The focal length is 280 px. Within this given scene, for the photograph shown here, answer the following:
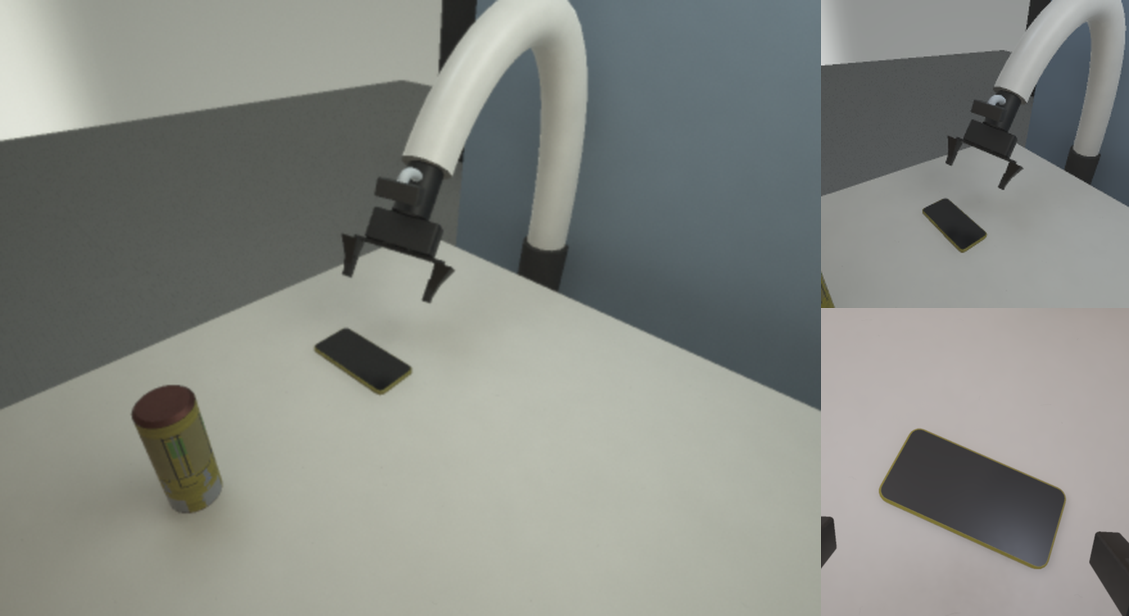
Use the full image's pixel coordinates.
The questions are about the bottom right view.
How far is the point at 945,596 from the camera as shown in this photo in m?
0.201

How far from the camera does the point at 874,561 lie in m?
0.202

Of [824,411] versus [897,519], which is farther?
[824,411]

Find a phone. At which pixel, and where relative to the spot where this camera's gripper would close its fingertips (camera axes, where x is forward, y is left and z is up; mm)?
(975, 497), offset (102, -5, 5)

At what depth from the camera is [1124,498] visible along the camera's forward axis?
0.249 m

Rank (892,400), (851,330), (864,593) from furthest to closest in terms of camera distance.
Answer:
(851,330), (892,400), (864,593)

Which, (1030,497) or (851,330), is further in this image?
(851,330)

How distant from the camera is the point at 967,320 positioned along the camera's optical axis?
0.295m

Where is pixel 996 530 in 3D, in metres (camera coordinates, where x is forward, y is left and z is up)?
(0.215, -0.016, -0.052)

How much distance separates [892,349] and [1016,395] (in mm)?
128

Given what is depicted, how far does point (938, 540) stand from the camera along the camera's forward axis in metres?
0.214

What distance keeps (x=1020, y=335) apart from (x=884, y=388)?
0.152 m

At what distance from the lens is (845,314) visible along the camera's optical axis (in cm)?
27.5

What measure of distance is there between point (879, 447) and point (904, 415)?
0.037 m

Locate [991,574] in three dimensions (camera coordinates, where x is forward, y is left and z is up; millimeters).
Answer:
(211, -12, -84)

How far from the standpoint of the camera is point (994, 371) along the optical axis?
27.6cm

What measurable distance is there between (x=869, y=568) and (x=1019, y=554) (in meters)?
0.111

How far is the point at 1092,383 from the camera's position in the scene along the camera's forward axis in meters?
0.288
